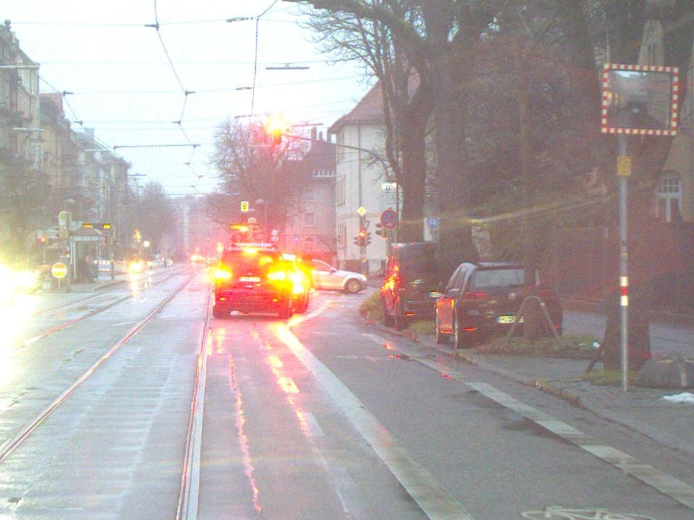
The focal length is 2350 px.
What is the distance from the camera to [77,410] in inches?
881

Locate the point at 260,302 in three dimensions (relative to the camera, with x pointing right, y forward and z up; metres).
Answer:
(-2.10, 57.17, -1.03)

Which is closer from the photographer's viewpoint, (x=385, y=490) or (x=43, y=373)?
(x=385, y=490)

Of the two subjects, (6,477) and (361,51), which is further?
(361,51)

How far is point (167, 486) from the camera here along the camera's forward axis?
1492cm

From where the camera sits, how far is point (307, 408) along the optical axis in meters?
22.7

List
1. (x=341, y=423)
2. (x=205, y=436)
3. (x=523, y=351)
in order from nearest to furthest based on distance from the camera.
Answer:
(x=205, y=436) → (x=341, y=423) → (x=523, y=351)

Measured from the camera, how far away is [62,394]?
2467cm

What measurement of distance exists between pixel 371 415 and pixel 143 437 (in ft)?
11.3

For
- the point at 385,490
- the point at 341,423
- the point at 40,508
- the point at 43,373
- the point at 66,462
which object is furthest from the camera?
the point at 43,373

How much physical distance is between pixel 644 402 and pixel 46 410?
20.1 ft

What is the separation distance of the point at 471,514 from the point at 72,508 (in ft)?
7.69

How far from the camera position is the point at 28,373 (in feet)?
94.1

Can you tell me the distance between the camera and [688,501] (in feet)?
50.1

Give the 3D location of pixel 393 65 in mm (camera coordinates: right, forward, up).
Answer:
(1310, 66533, 5456)

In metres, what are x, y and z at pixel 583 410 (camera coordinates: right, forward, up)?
(2.33, 23.28, -1.47)

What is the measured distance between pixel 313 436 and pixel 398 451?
1.33 m

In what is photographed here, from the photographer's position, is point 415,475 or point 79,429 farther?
point 79,429

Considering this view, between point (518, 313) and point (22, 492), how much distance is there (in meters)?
23.6

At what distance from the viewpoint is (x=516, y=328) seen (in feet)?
125

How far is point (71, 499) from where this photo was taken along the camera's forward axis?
568 inches

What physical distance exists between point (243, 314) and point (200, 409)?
113ft

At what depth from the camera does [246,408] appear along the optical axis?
22406mm
